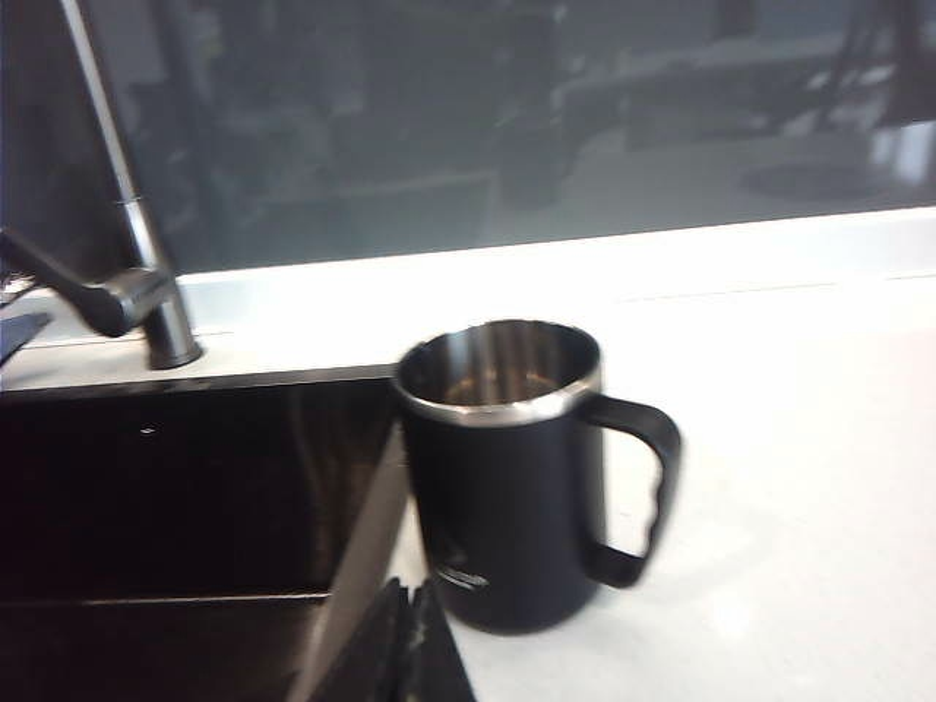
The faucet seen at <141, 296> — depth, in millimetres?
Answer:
I'd estimate 529 millimetres.
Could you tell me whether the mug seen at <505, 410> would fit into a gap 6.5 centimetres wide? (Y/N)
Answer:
N
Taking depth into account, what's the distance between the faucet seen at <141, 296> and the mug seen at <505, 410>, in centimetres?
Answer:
41.3 centimetres or so.
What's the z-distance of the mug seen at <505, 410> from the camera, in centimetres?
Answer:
Roughly 22.8 centimetres from the viewpoint.
